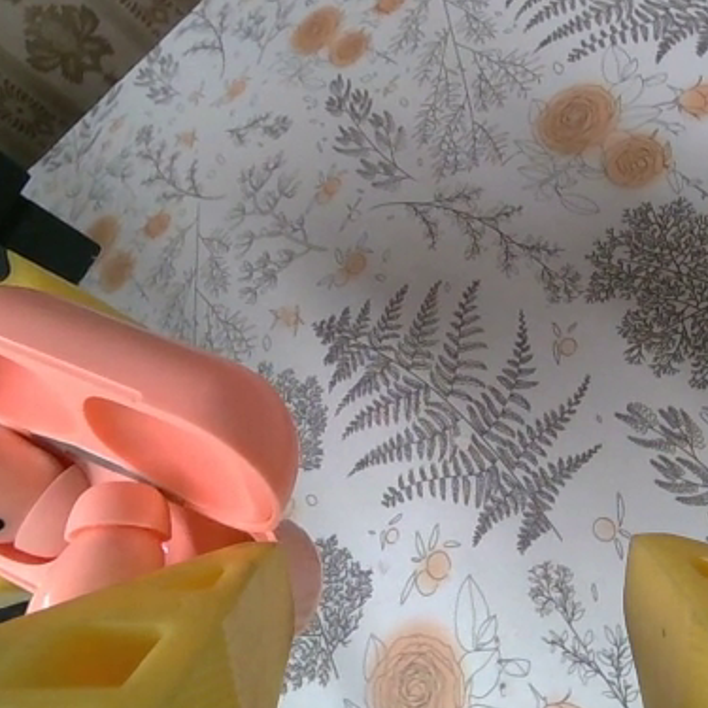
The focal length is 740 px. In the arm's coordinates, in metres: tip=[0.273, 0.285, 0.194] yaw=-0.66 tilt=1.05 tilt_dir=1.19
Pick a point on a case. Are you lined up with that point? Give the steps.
Case: pixel (102, 404)
Spot straight below the gripper: (697, 665)
Offset right in the image ≈ -0.044 m
Offset up in the image ≈ 0.023 m
Image right, in the arm's axes = (cos(yaw), sin(yaw)) = (cos(-0.66), sin(-0.66)) = (0.790, -0.613)
Image up, in the arm's axes = (-sin(yaw), cos(yaw)) = (0.613, 0.790)
Move = offset right * image right + offset up * image up = -0.044 * (0.790, -0.613) + 0.023 * (0.613, 0.790) = (-0.021, 0.045) m
Target = tip + move = (0.273, 0.285) + (-0.021, 0.045) = (0.252, 0.330) m
Distance to move = sqrt((-0.021)^2 + 0.045^2) = 0.050 m
Lined up (within 0.02 m)? 0.050 >= 0.02, so no
